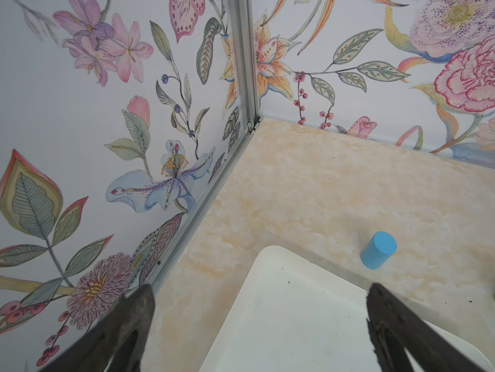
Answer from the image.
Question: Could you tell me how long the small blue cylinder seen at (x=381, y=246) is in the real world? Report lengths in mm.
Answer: About 58 mm.

